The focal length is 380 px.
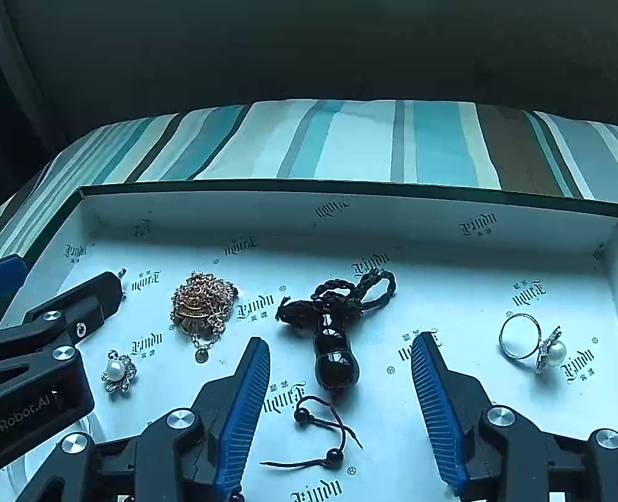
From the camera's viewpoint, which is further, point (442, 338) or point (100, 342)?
point (100, 342)

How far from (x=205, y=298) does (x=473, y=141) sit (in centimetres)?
23.0

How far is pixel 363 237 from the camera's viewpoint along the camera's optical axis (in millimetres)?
189

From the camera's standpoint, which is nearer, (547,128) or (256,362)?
(256,362)

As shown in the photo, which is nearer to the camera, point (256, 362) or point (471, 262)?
point (256, 362)

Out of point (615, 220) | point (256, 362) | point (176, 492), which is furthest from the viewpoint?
point (615, 220)

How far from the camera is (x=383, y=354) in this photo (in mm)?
149

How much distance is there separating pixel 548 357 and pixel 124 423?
0.603 ft

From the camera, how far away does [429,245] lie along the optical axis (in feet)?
0.588

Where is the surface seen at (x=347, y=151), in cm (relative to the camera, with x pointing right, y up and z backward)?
(2.6, 7.0, -25.7)

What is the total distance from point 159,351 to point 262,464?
0.077 m

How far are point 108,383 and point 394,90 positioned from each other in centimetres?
54.9

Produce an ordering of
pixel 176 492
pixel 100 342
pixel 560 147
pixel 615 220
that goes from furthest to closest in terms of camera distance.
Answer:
pixel 560 147, pixel 100 342, pixel 615 220, pixel 176 492

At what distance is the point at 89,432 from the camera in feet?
0.434

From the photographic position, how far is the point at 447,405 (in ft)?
0.257

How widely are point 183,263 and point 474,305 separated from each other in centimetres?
15.5

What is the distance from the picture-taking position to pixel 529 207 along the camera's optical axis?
15.2 centimetres

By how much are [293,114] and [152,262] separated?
0.182 m

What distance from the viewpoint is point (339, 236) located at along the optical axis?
192mm

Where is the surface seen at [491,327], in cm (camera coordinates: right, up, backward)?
(7.9, -3.3, -14.7)

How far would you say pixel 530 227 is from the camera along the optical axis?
15.7cm

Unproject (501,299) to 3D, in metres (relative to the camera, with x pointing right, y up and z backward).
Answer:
(0.088, -0.022, -0.155)

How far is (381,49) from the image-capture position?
1.622 feet
